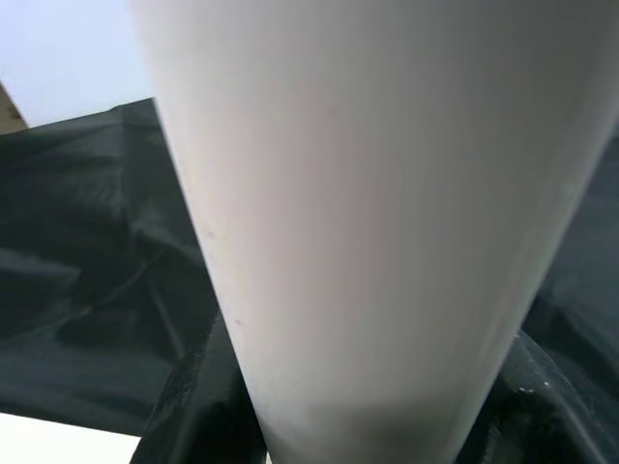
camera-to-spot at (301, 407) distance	2 inches
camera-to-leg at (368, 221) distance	2 inches
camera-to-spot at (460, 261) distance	2 inches
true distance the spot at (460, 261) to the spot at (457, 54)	1 inch
